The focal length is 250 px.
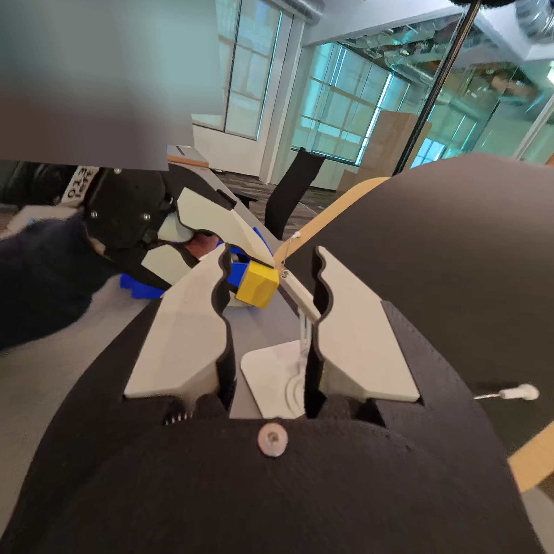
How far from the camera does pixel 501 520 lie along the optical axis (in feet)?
0.147

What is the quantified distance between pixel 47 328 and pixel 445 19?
15.633 ft

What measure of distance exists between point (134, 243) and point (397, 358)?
7.59 inches

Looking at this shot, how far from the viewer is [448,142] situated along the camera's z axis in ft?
15.717

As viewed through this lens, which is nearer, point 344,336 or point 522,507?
point 522,507

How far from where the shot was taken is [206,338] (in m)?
0.076

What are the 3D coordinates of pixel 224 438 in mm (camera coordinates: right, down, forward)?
(-11, 33, 50)

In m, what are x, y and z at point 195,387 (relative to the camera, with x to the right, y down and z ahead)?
(-0.021, 0.029, 0.065)

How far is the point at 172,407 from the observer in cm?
6.1

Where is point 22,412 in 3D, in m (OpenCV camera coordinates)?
(-0.287, 0.153, 0.274)

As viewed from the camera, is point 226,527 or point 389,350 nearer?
point 226,527

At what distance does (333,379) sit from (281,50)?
237.34 inches

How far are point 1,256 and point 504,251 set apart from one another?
498mm

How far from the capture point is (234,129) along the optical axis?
190.20 inches

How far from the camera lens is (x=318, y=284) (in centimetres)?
10.6

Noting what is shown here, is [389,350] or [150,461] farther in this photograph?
[389,350]

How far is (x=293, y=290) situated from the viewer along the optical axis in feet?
1.015

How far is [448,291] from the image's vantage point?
24.9 cm

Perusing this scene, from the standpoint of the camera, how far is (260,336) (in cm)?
47.2

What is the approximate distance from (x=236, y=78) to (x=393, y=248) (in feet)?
18.102

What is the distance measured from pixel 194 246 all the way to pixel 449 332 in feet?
0.823
